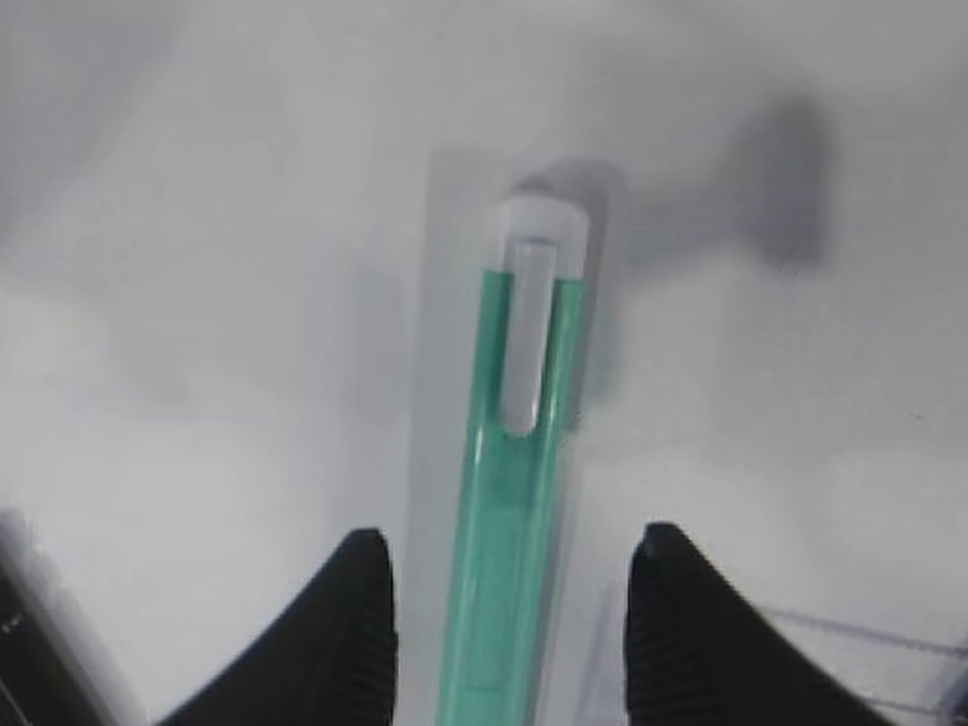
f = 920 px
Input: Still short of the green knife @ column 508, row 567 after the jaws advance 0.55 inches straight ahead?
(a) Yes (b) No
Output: a
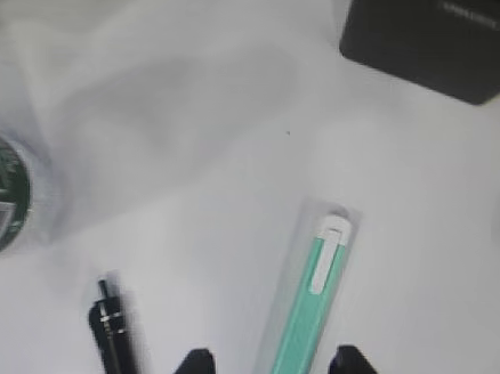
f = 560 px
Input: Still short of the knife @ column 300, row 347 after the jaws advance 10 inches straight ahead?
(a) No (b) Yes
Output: a
